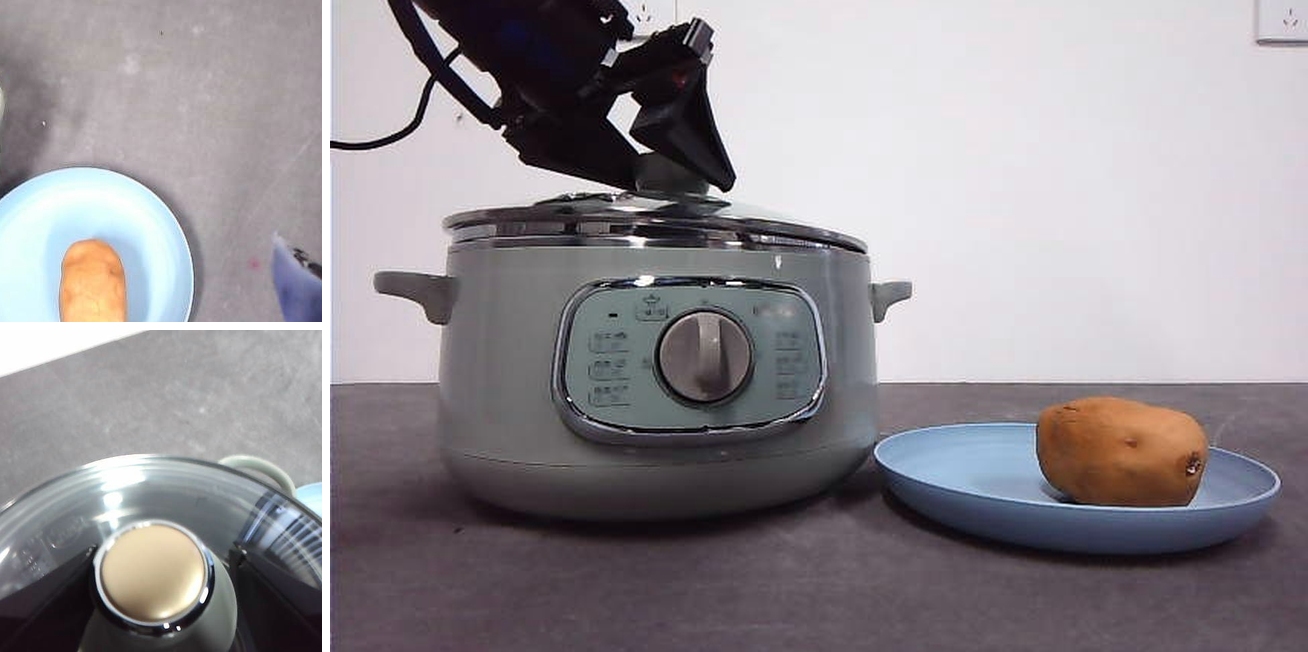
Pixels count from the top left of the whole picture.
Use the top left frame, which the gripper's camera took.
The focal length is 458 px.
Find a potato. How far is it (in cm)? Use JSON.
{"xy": [93, 298], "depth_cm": 34.6}
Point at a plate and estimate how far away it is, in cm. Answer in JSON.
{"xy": [17, 272], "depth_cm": 41.4}
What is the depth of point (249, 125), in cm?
45.9
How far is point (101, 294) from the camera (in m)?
0.347
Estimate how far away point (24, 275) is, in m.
0.413
